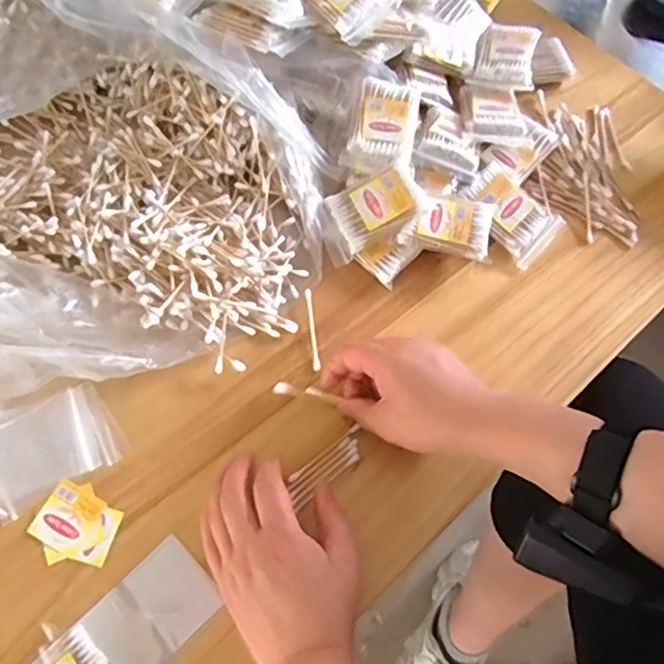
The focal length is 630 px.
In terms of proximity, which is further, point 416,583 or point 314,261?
point 416,583

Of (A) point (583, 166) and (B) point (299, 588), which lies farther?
(A) point (583, 166)

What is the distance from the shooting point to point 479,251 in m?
0.530

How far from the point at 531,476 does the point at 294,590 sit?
16.7 cm

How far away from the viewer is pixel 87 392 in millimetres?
487

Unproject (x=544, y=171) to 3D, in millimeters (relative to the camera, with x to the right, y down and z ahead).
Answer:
(205, -155, 603)

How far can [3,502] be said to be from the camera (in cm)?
45.1

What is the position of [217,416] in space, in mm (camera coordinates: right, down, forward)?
(-89, 66, 488)

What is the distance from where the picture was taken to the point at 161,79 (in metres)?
0.563

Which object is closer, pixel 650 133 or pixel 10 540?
pixel 10 540

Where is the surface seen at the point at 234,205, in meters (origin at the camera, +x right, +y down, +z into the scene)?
(-0.084, -0.109, 0.538)

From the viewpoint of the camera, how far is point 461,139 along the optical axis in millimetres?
578

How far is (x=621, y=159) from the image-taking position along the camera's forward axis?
0.618 metres

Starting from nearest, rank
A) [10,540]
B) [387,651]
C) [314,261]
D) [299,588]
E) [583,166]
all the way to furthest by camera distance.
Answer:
1. [299,588]
2. [10,540]
3. [314,261]
4. [583,166]
5. [387,651]

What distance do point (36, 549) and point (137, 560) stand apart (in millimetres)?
70

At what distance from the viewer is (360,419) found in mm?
463

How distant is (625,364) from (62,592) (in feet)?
1.641

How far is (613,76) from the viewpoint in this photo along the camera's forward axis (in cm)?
66.7

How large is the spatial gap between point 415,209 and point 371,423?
0.188 m

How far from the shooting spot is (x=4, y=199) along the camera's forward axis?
52.1cm

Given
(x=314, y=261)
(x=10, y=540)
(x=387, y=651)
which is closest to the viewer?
(x=10, y=540)

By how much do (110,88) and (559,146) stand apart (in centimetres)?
43.4

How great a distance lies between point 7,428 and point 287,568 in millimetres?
237
